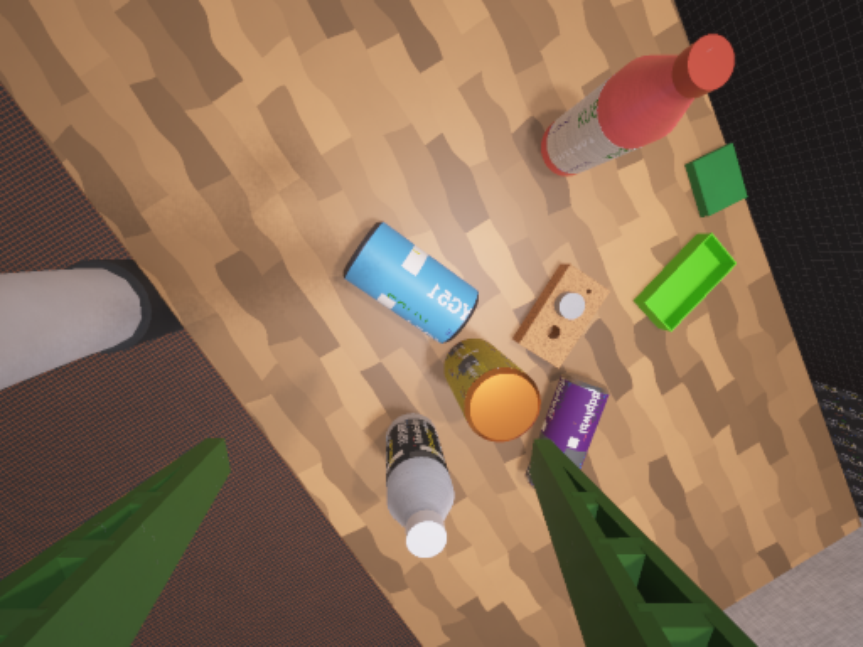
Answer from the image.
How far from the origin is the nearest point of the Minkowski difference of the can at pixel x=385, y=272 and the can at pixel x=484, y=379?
19 mm.

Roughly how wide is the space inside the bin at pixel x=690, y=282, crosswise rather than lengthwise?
46 mm.

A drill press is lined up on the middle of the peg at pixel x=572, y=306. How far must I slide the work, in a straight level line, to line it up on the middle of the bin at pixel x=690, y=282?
147 mm.

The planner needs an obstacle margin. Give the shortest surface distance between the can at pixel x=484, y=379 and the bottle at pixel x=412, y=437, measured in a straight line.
45 mm.

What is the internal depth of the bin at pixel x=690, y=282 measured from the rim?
20 mm.

